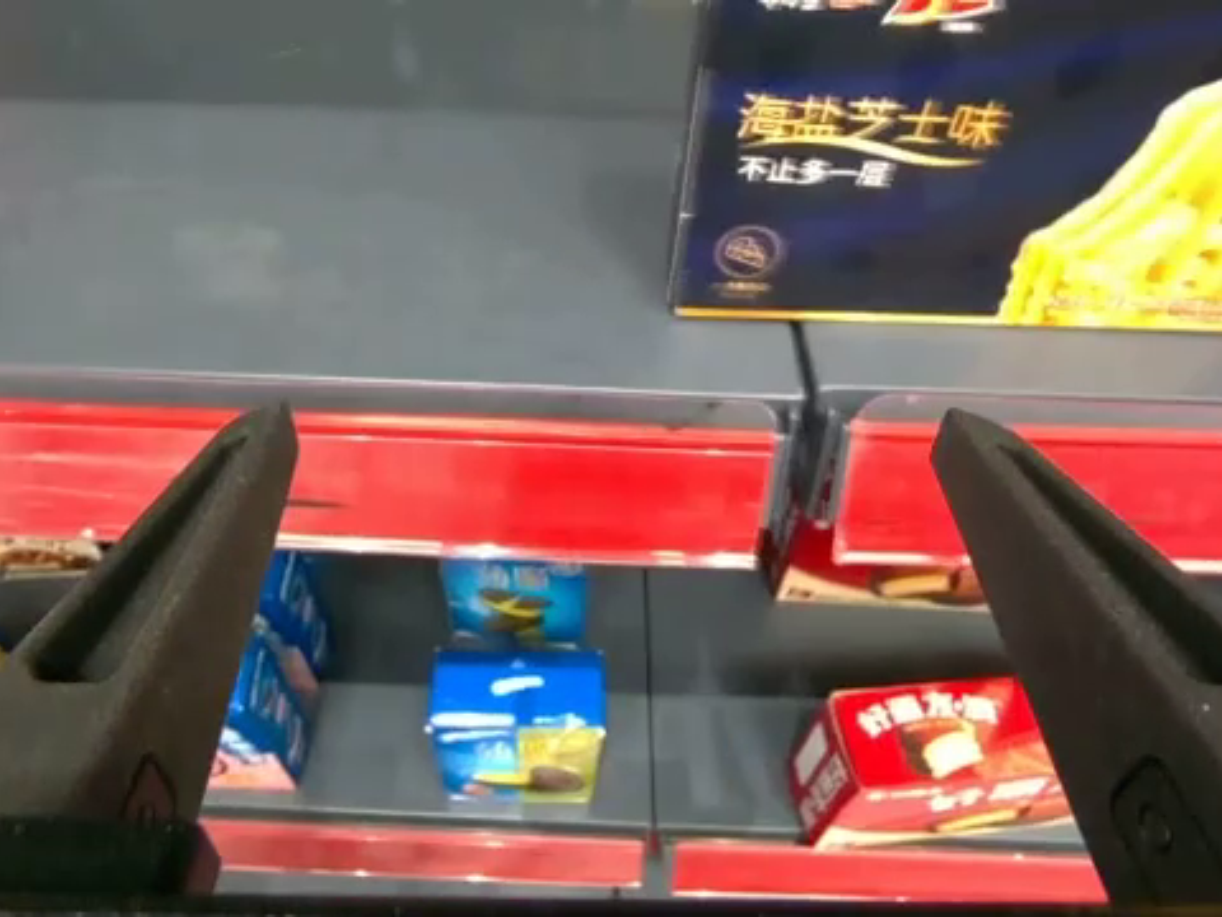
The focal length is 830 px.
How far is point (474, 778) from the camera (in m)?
0.52
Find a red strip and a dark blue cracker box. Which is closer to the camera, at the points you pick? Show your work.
Red strip: pixel (744, 869), depth ≈ 55.1 cm
Dark blue cracker box: pixel (518, 701), depth ≈ 46.5 cm
Comparison: 46.5 < 55.1
Closer: dark blue cracker box
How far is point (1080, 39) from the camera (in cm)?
17.4
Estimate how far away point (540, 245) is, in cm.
25.4
